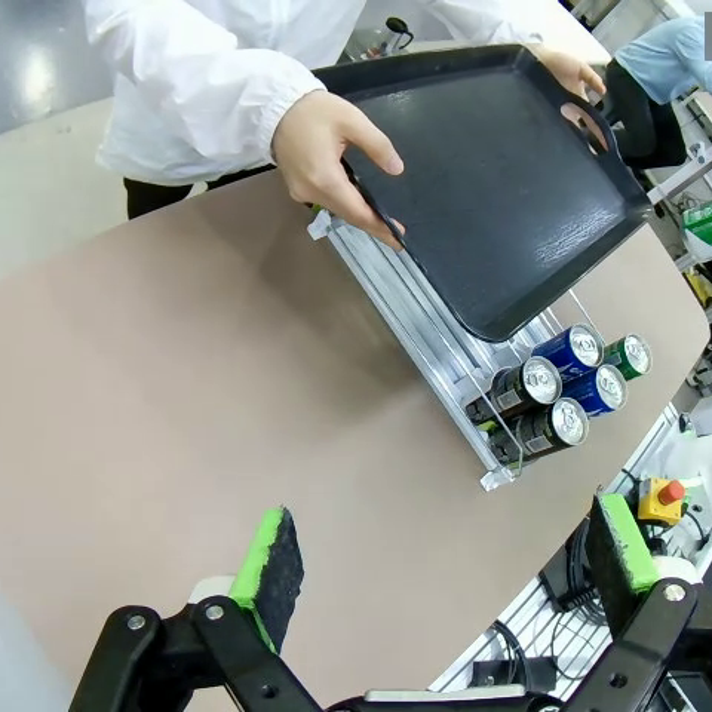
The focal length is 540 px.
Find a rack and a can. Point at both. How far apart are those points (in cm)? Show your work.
Rack: at (457, 364), depth ≈ 64.8 cm
Can: at (527, 386), depth ≈ 53.1 cm
Offset in the image plane ≈ 6.3 cm
Depth offset = 64.8 - 53.1 = 11.7 cm
Distance = √(offset in the image plane² + depth offset²) = √(6.3² + 11.7²) = 13.3 cm
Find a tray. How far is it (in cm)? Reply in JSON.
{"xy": [511, 206], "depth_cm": 51.7}
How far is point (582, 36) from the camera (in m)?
1.325
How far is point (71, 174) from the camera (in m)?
1.345
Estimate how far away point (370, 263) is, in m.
0.640
